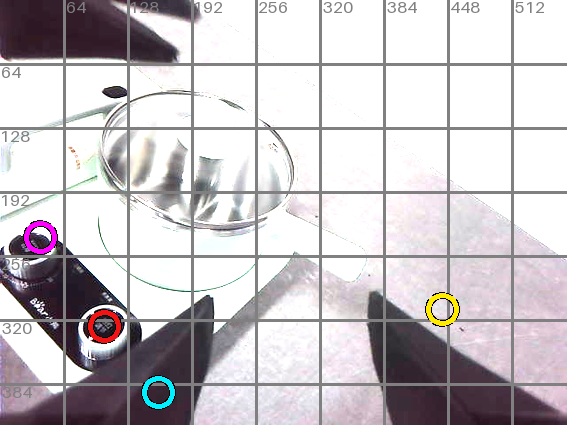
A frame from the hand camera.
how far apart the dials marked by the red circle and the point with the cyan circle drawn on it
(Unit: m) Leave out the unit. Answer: 0.227
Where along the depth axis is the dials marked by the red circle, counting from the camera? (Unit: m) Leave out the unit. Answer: 0.281
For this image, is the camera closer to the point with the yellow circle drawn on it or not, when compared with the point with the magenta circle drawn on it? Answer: no
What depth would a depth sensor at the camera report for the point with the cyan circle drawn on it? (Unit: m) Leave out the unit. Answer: 0.083
